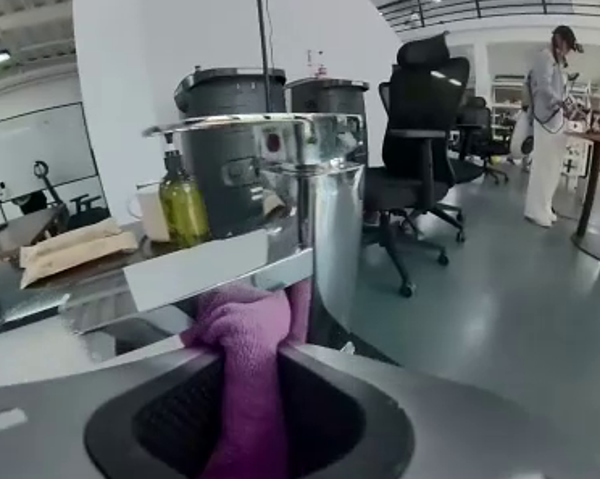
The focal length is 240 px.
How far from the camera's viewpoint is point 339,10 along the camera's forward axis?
193.3 centimetres

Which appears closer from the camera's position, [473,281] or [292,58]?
[473,281]

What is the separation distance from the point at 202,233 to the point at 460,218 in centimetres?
194.9

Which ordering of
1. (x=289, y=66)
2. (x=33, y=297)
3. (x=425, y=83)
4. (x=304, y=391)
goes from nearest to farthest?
(x=304, y=391), (x=33, y=297), (x=425, y=83), (x=289, y=66)

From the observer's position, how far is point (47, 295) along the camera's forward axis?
0.225m

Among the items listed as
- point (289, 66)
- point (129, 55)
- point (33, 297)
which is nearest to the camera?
point (33, 297)

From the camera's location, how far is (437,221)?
1.736 meters

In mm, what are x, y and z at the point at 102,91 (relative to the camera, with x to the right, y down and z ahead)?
(-636, -495, 552)

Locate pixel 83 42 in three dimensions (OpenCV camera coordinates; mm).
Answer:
(-678, -649, 447)

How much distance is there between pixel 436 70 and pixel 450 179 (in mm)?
525

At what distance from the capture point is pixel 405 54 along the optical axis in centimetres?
108.6

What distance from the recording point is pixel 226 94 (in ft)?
3.177

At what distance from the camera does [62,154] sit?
1.836 m

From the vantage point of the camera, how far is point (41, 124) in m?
1.577

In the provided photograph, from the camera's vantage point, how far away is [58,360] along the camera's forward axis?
0.527 feet

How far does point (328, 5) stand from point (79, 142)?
309.2cm

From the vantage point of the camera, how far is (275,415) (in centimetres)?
9.8

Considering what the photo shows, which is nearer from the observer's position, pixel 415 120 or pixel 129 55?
pixel 129 55

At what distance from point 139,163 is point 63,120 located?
8.307ft

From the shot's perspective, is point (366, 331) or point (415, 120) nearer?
point (366, 331)

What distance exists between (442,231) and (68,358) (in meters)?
1.885

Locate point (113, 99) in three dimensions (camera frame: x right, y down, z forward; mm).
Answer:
(-608, -474, 586)

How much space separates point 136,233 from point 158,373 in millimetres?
450
